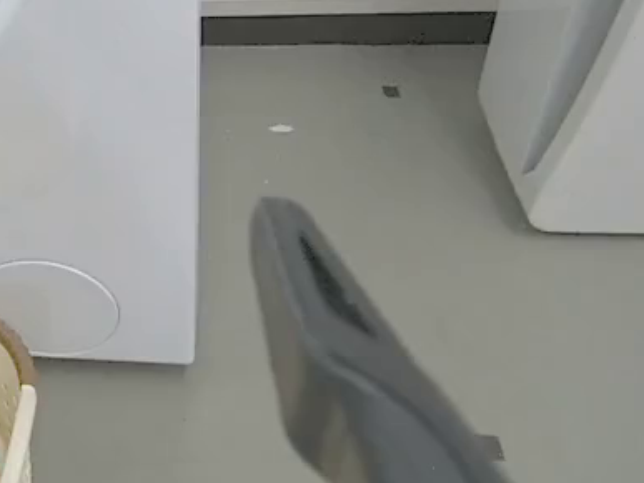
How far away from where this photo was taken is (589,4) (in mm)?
689

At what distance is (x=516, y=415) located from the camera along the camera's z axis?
2.276 feet

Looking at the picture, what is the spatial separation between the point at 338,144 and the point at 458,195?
0.430 feet

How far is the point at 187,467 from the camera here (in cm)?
62.0

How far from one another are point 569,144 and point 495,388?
0.675ft

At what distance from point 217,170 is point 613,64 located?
1.183ft

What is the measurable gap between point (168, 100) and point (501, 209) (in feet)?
1.53

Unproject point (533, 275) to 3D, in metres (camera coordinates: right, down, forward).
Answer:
(0.174, 0.027, 0.801)

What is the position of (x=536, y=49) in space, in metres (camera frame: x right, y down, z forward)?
(0.177, -0.166, 0.774)

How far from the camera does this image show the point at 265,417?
659mm

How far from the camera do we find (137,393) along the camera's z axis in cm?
65.7

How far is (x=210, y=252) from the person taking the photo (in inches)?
30.48

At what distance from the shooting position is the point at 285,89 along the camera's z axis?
97.7 centimetres

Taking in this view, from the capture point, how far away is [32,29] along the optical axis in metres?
0.42

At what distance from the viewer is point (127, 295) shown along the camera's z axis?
58.0 cm

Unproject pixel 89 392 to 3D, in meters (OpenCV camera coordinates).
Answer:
(-0.182, 0.122, 0.650)
